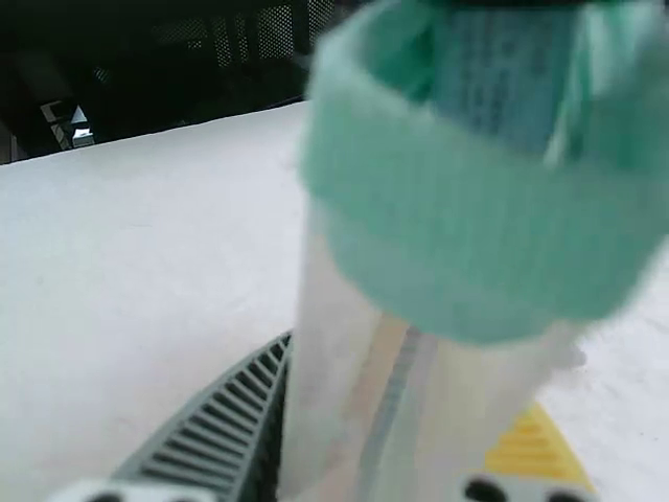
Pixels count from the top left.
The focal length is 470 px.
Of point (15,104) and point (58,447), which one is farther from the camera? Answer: point (15,104)
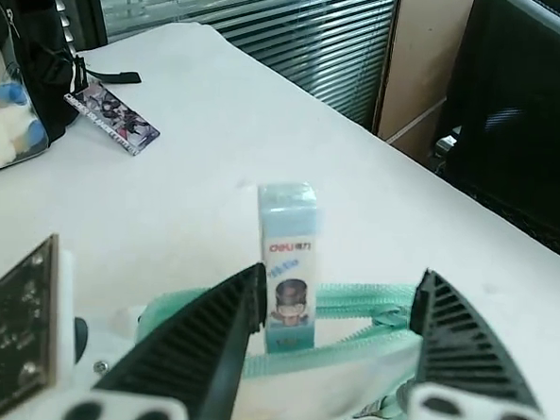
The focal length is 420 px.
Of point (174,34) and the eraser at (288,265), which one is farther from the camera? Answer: point (174,34)
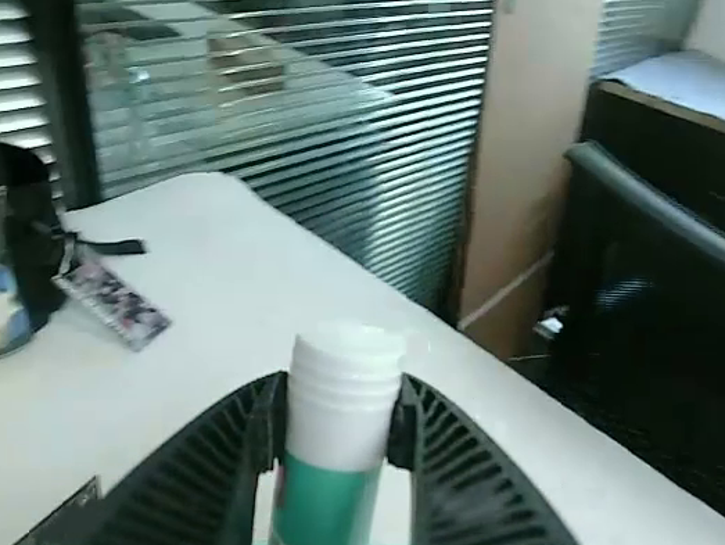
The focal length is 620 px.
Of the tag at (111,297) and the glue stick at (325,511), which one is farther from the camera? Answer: the tag
